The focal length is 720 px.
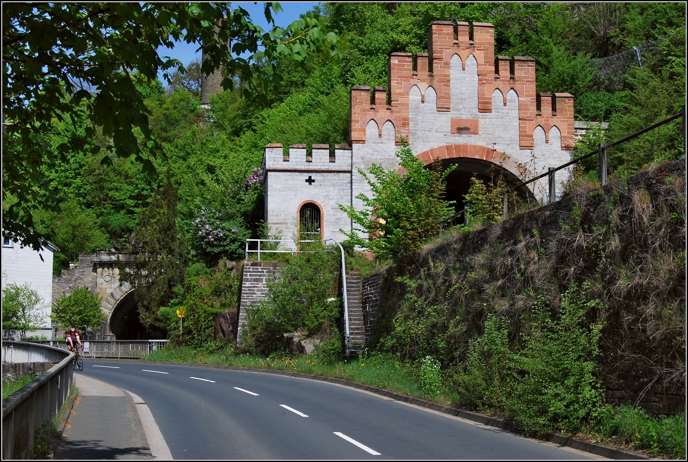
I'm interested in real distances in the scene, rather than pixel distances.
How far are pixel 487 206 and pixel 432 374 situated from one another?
13.3 feet

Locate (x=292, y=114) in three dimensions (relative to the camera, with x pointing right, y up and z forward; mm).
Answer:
(-3449, 7804, 48062)

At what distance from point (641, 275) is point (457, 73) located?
22.2 m

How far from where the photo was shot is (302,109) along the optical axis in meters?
48.5

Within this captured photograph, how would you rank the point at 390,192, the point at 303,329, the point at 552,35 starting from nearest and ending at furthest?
the point at 390,192, the point at 303,329, the point at 552,35

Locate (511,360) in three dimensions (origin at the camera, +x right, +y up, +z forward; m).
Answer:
(2.94, -2.28, 12.59)

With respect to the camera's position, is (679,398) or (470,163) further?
(470,163)

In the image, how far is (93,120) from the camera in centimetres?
758

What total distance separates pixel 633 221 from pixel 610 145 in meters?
1.83

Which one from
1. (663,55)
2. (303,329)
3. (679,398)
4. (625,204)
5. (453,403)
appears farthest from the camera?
(663,55)

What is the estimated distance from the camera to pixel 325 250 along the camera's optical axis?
94.3ft

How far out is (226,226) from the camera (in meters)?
36.4

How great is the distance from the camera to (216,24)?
27.1 feet

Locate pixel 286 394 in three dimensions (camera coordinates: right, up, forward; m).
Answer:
(-1.38, -3.90, 17.08)

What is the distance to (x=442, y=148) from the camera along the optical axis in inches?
1196

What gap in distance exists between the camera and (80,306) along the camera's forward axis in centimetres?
4428

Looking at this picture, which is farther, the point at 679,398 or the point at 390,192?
the point at 390,192

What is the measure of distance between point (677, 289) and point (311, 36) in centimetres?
558

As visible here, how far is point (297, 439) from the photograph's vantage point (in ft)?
33.6

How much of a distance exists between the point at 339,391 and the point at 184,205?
33.4 meters

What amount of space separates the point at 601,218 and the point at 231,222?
27.1 m

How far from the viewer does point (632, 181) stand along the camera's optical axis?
10359 mm

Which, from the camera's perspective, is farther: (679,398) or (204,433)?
(204,433)
